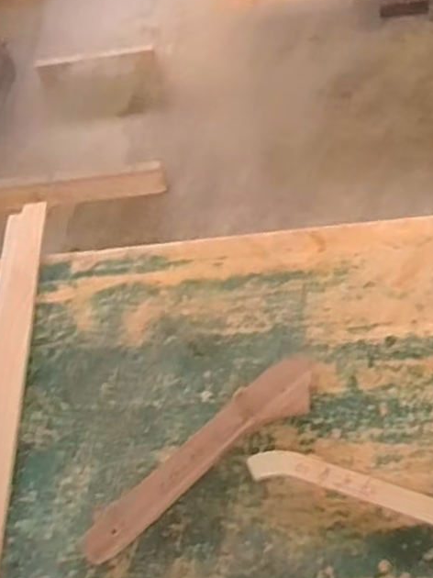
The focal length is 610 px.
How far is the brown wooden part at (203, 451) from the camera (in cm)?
82.8
